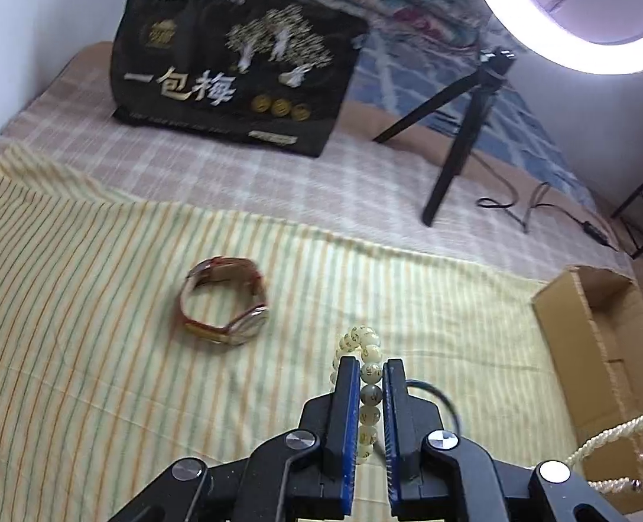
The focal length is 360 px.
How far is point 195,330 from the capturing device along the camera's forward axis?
21.3cm

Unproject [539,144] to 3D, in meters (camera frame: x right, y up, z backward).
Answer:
(0.548, 0.310, -0.780)

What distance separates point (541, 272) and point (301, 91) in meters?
0.344

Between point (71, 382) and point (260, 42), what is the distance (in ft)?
1.003

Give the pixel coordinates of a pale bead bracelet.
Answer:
(367, 371)

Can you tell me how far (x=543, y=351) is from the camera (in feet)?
0.989

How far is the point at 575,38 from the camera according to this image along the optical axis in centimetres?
23.6

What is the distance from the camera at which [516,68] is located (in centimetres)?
132.0

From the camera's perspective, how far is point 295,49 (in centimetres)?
29.6

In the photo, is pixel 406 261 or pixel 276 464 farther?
pixel 406 261

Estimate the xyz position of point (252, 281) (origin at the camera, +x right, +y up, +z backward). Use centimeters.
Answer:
(-4.6, -1.4, -24.2)

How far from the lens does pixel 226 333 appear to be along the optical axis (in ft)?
0.694

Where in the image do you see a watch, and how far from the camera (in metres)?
(224,309), 0.237 metres

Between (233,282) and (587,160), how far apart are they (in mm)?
2138

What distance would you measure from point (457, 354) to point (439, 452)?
0.220 meters

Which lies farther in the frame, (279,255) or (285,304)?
(279,255)

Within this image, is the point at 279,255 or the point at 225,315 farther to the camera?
the point at 279,255

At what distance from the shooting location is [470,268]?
0.330 m

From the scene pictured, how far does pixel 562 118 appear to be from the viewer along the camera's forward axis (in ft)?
4.781
